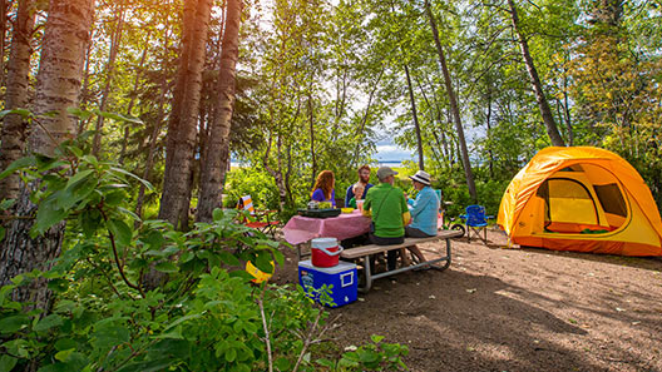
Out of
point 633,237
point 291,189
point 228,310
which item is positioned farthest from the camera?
point 291,189

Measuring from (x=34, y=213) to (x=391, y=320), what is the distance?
344 centimetres

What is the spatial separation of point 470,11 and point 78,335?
13067 millimetres

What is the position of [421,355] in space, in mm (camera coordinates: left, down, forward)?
(-850, 1570, 2972)

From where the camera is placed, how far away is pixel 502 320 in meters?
3.68

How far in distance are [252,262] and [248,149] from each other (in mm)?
12339

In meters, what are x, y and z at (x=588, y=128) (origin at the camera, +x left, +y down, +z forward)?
(-17.73, -3.98, 21.12)

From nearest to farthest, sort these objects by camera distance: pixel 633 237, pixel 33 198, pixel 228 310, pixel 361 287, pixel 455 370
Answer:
pixel 33 198, pixel 228 310, pixel 455 370, pixel 361 287, pixel 633 237

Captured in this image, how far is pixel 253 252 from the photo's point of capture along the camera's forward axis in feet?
4.27

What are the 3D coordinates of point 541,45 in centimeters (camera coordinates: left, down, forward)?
(-1033, -691, 1501)

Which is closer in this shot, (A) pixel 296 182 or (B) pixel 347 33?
(A) pixel 296 182

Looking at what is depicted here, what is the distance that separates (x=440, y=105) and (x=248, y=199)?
54.7ft

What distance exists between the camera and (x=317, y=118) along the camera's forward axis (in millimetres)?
12329

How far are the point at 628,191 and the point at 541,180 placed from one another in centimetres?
145

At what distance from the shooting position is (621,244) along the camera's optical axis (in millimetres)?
6116

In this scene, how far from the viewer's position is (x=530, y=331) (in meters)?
3.40

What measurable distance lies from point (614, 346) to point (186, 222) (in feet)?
22.8

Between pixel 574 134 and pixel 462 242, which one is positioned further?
pixel 574 134

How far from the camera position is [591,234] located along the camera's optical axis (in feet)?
21.1

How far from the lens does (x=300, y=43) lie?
9527 mm

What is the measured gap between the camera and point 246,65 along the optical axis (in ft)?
39.8

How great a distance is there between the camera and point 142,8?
6074mm

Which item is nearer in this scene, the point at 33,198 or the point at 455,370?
the point at 33,198
